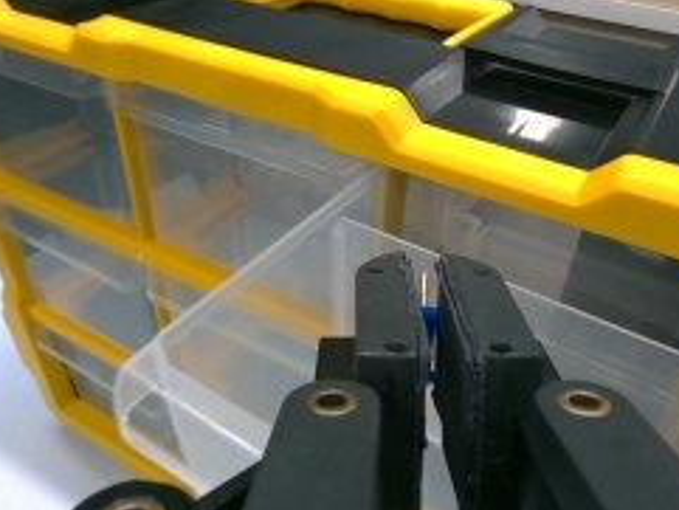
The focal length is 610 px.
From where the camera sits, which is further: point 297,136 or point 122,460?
point 122,460

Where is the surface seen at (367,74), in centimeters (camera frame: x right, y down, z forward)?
(0.9, -5.6, 19.2)

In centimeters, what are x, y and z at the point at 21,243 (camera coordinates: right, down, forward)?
(-18.6, -0.6, 36.6)

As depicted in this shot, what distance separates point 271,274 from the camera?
0.155 metres

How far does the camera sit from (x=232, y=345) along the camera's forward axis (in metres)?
0.149

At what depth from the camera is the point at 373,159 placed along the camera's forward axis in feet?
0.592

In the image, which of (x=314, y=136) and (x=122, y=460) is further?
(x=122, y=460)

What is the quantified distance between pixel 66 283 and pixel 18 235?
0.039 metres

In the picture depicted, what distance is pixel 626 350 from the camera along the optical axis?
138 millimetres

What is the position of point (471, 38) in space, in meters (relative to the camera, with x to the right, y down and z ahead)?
(0.049, -0.080, 0.225)

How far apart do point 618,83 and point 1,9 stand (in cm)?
24.2

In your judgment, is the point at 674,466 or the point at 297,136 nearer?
the point at 674,466

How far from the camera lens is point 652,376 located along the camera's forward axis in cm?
13.7

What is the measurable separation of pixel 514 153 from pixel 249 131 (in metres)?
0.087

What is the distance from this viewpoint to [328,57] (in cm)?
20.4

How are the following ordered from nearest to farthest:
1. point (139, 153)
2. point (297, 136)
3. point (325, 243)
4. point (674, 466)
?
1. point (674, 466)
2. point (325, 243)
3. point (297, 136)
4. point (139, 153)

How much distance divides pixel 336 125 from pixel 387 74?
26mm

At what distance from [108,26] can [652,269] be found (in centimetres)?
19.8

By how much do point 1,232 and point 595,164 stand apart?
33.0cm

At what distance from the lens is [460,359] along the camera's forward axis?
84 mm

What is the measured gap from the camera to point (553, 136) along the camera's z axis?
17.9cm

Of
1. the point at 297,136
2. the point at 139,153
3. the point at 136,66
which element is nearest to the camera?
the point at 297,136

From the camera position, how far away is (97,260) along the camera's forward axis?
1.008 feet
